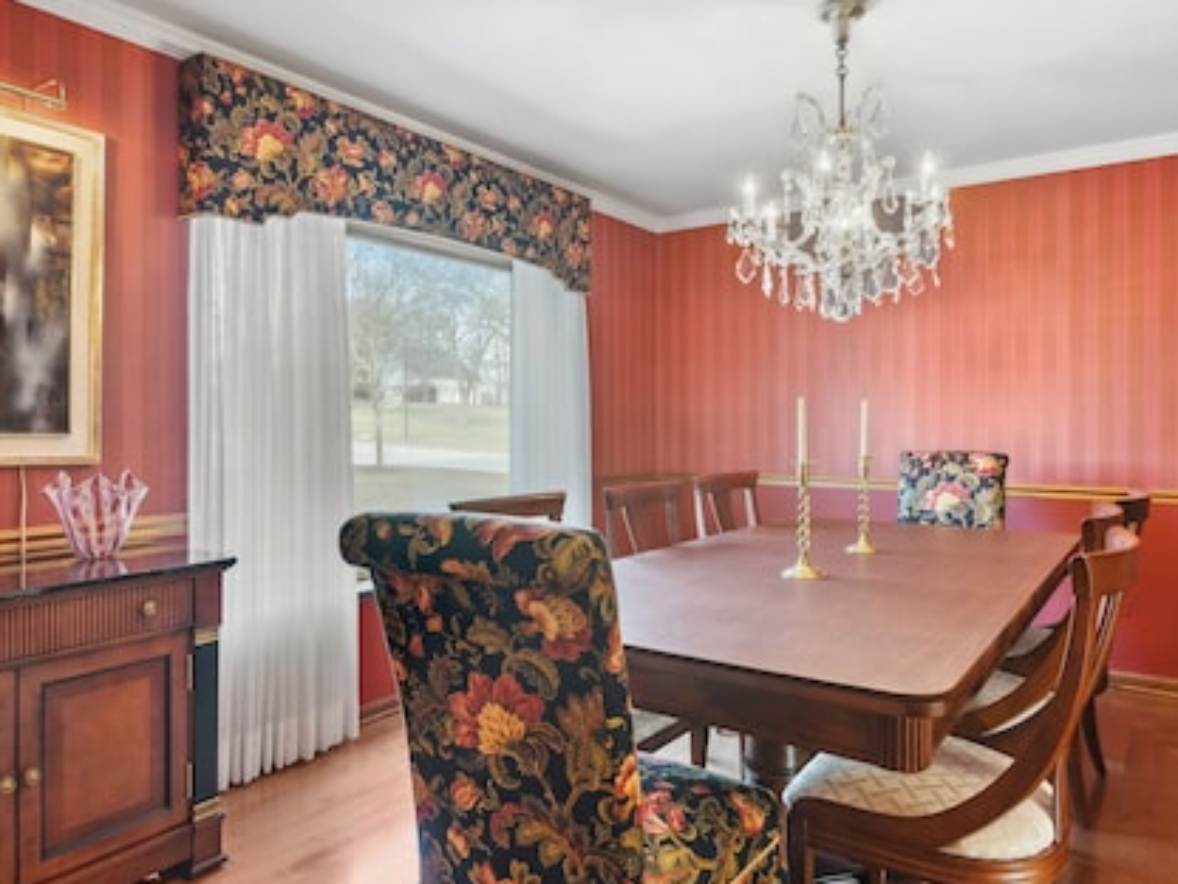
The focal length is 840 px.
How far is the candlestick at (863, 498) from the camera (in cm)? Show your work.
Edge pixels: (861, 455), (860, 555)
Actual size ≈ 31.7 cm
Size in the image = sqrt((861 - 860)^2 + (555 - 455)^2) = 100 px
Distance from the camera = focal length * actual size / size in the image = 840 * 31.7 / 100 = 266.3 cm
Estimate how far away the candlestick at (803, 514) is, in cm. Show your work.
Edge pixels: (802, 458), (802, 580)
Actual size ≈ 31.9 cm
Size in the image = 580 - 458 = 122 px
Distance from the camera = focal length * actual size / size in the image = 840 * 31.9 / 122 = 219.6 cm
